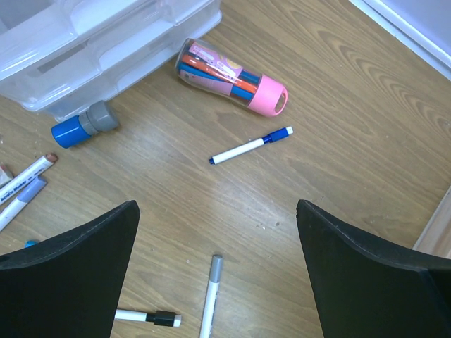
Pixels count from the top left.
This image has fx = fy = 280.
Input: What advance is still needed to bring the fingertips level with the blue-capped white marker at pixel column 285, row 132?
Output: 17.8 cm.
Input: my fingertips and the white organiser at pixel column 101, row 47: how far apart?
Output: 18.4 cm.
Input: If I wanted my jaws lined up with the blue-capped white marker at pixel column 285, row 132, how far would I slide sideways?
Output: 8.0 cm right.
